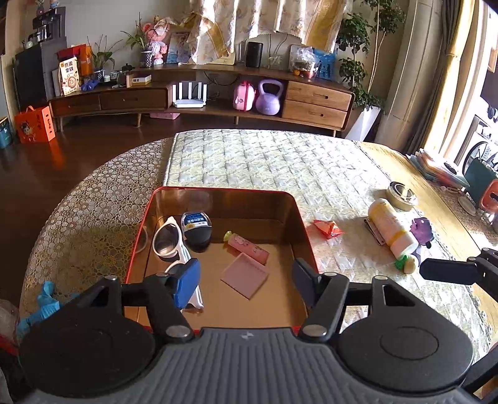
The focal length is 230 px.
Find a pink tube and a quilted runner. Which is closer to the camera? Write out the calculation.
Pink tube: at (249, 247), depth ≈ 28.0 cm
Quilted runner: at (280, 158), depth ≈ 49.5 cm
Comparison: 28.0 < 49.5
Closer: pink tube
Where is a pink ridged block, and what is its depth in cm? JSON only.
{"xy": [245, 275], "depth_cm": 25.8}
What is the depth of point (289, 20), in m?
1.26
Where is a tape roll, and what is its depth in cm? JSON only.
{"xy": [401, 196], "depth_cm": 41.6}
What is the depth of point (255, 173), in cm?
44.3
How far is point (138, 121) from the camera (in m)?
1.60
